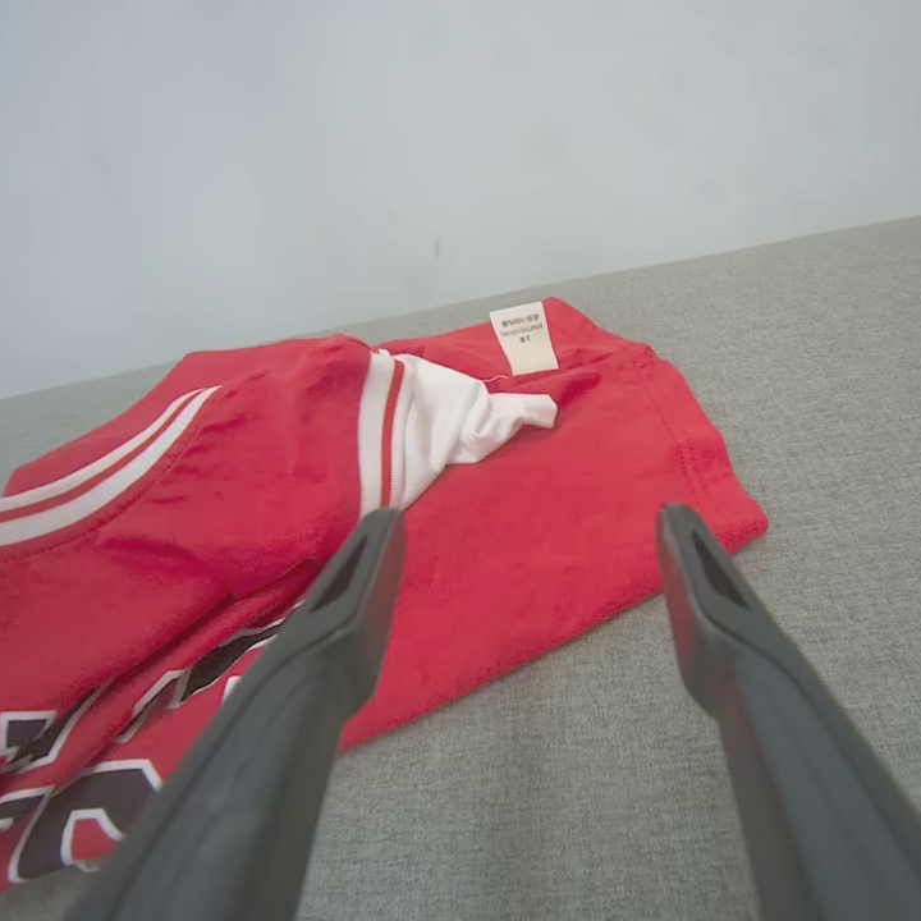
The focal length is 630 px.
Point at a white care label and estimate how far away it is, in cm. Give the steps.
Pixel: (519, 321)
Opposite edges: (515, 308), (532, 372)
Span in the image = √((532 - 515)² + (372 - 308)²) = 66 px
Physical span ≈ 3.1 cm
Distance from the camera = focal length × physical span / span in the image = 630 × 3.1 / 66 = 29.6 cm
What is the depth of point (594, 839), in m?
0.16
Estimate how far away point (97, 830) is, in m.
0.16
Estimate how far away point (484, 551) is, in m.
0.22
